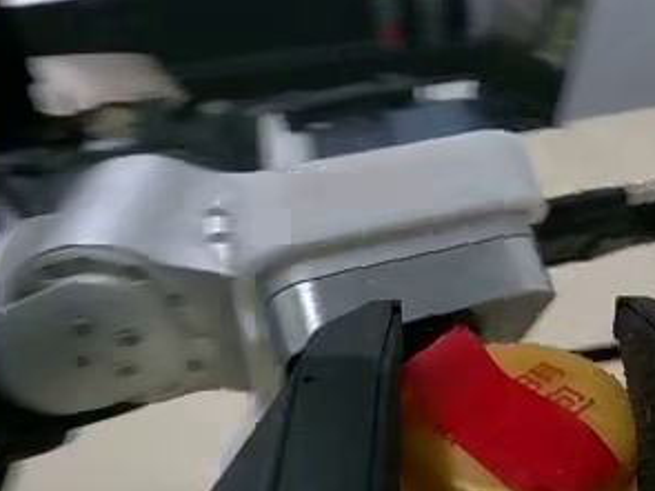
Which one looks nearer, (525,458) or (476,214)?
(525,458)

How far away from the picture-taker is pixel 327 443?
0.231ft

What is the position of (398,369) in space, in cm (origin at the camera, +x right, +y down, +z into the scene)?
(0.7, 1.1, 8.2)

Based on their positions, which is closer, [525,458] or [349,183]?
[525,458]

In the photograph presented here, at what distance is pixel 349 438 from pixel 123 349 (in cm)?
16.2

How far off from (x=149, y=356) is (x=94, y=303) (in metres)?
0.02

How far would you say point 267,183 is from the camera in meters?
0.17

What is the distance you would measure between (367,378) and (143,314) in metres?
0.14

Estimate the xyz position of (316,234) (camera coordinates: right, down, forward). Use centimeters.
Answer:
(-0.2, -0.2, 14.9)

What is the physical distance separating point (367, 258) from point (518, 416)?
0.190 ft

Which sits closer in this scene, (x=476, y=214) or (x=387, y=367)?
(x=387, y=367)

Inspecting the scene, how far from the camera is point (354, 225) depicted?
146 millimetres

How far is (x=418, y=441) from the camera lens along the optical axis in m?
0.09

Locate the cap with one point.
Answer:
[518, 481]

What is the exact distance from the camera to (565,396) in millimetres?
93

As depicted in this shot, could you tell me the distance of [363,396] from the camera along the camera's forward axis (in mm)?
75

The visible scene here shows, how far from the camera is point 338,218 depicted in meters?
0.15

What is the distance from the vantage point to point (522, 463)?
3.39 inches
